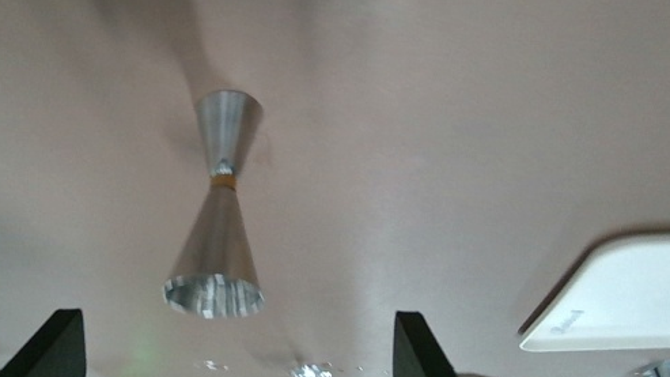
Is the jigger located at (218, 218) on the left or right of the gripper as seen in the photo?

left

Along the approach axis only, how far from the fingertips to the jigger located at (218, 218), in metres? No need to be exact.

0.10 metres

